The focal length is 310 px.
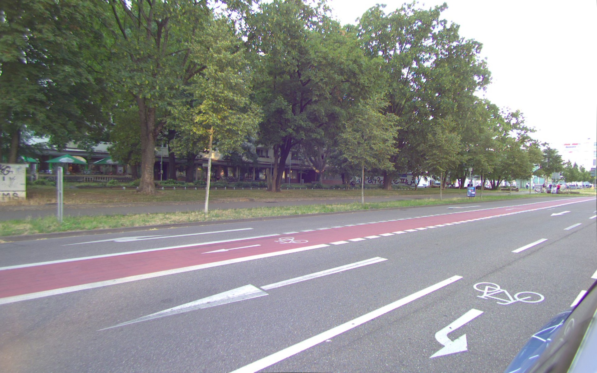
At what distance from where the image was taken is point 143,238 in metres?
8.01

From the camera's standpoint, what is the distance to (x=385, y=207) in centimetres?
1781

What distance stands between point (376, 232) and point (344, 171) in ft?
60.7

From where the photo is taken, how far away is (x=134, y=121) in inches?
746

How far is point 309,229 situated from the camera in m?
9.78

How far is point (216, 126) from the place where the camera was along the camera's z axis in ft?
36.7

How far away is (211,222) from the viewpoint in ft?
36.0

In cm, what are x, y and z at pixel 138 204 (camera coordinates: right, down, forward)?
(-744, 98, 1472)

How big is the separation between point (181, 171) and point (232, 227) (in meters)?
48.4

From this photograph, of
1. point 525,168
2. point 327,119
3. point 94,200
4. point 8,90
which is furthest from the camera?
point 525,168

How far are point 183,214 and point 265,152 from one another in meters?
52.7

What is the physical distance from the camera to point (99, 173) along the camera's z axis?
1758 inches

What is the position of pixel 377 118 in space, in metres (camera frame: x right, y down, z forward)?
(5.10, -3.79, 18.85)

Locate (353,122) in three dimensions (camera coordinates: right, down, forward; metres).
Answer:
(4.27, -4.23, 22.43)

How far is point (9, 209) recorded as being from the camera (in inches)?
467

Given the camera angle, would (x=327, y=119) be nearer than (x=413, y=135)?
Yes

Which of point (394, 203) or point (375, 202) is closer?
point (394, 203)

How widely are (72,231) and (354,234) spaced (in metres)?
7.77

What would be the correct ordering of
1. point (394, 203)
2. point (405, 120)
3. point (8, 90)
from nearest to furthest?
point (8, 90) < point (394, 203) < point (405, 120)

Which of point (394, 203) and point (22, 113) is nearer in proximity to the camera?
point (22, 113)

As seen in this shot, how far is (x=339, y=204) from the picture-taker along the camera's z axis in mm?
18613

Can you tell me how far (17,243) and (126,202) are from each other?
7.33 meters

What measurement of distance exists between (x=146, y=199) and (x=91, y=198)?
235 cm
